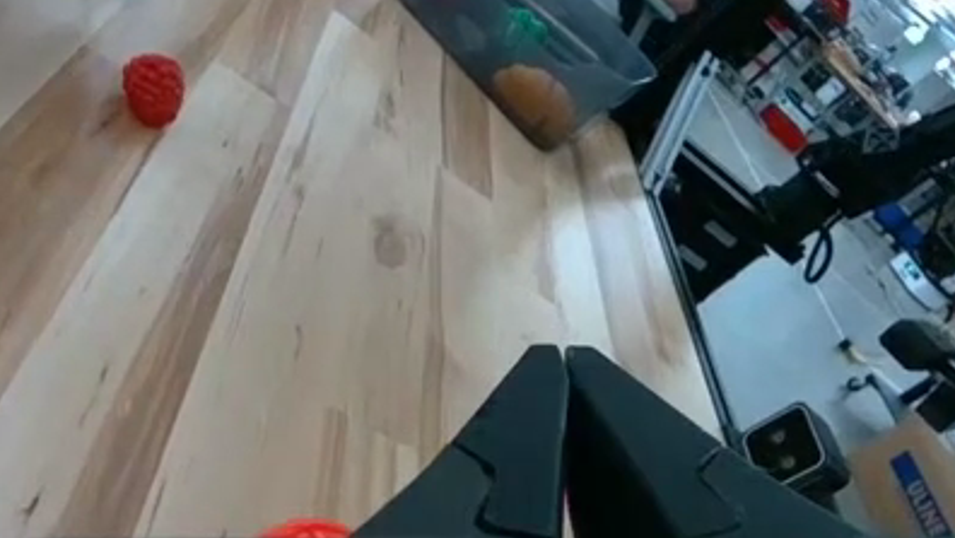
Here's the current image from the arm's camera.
On the wrist cam picture, the red berry at (153, 73) is away from where the fingers aim, vertically, by 0.6 inches up.
Measured left/right from the fingertips, the red berry at (153, 73) sits 5.9 inches left.
The estimated depth of the red berry at (153, 73) from the camera is 12.0 inches.
